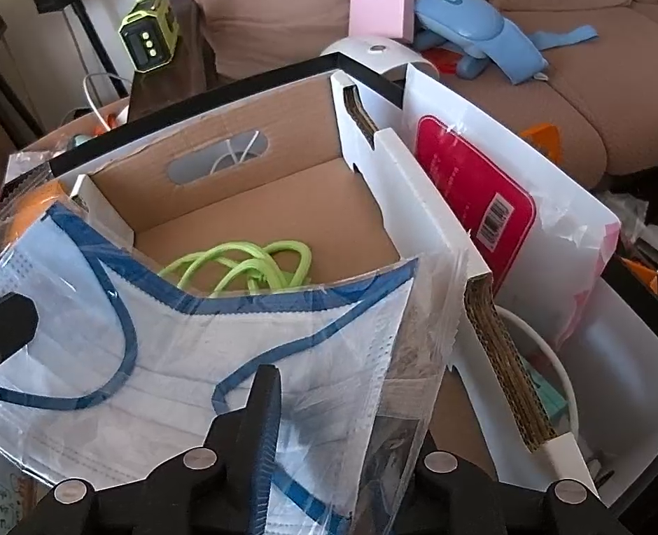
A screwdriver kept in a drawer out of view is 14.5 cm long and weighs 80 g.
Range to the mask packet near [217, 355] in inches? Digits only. 5.9
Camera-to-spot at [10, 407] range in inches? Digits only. 4.6
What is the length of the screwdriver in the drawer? 14.5 cm
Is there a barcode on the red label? Yes, there is.
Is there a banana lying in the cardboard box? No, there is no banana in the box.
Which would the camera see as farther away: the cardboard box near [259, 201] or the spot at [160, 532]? cardboard box near [259, 201]
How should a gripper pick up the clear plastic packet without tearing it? Pinch an edge gently
